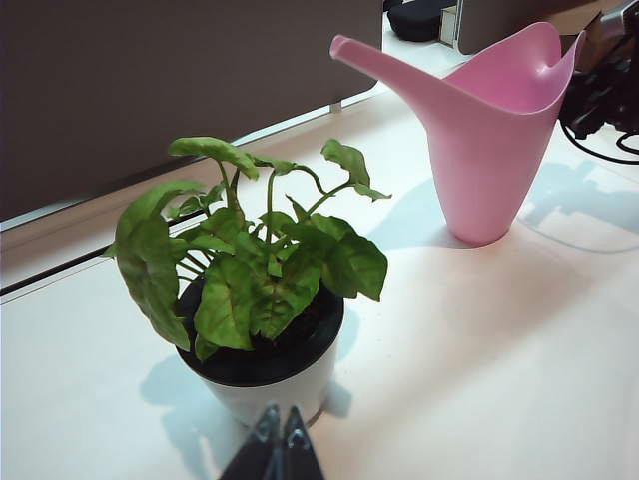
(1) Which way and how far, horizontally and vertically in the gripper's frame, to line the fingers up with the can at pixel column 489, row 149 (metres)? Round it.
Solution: right: 0.16 metres; down: 0.05 metres
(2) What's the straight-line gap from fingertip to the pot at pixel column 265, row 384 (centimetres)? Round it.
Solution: 22 centimetres
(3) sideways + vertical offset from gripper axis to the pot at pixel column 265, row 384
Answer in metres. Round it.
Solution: left: 0.03 metres; down: 0.15 metres
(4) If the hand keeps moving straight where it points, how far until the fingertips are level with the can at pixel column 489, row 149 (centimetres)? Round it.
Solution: 35 centimetres
